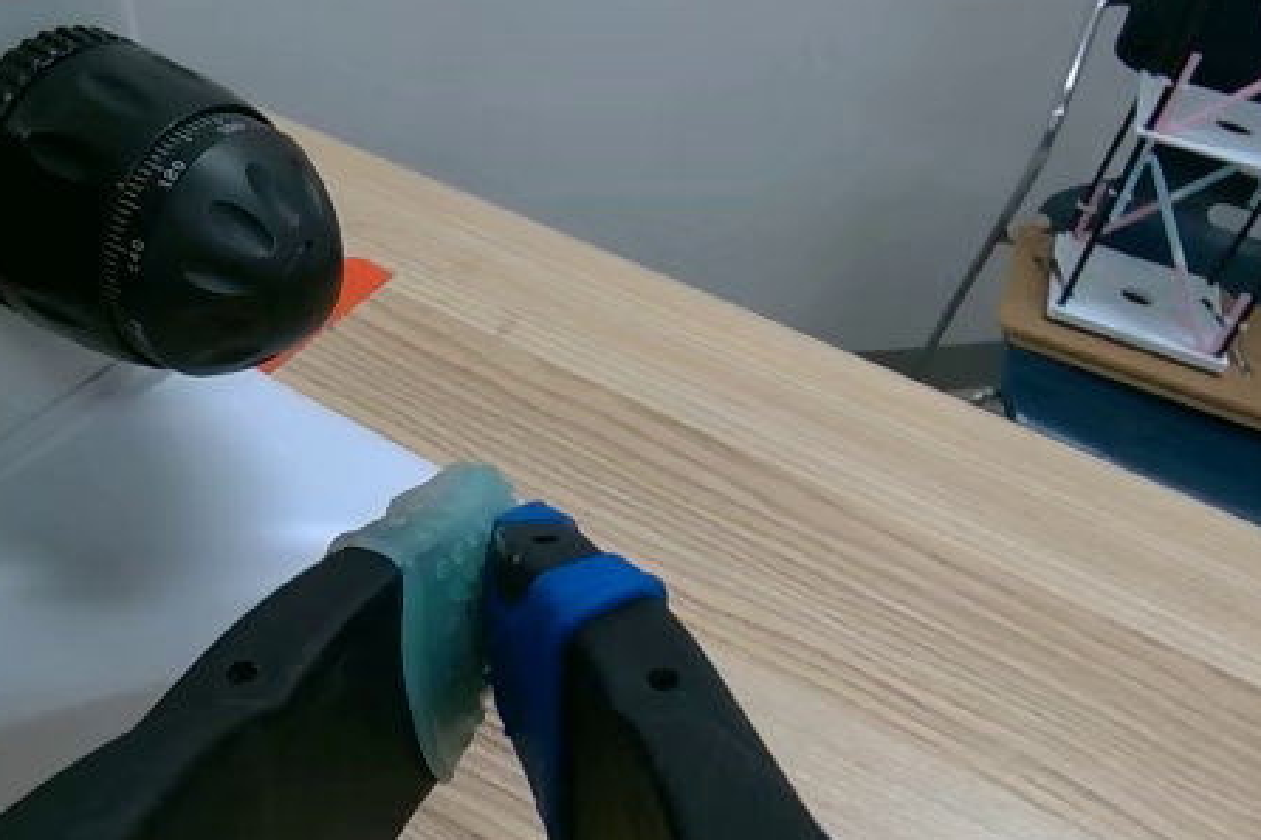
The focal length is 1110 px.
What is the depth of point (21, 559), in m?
0.225
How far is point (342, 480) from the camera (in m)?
0.264
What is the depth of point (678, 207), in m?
1.316
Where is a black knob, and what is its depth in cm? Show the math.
Position in the image: (133, 207)
Edges: (79, 341), (211, 79)
Span in pixels = √((211 - 79)² + (341 - 79)²) = 293 px
Physical span ≈ 5.2 cm
Distance from the camera = focal length · physical span / span in pixels = 1110 · 5.2 / 293 = 19.7 cm
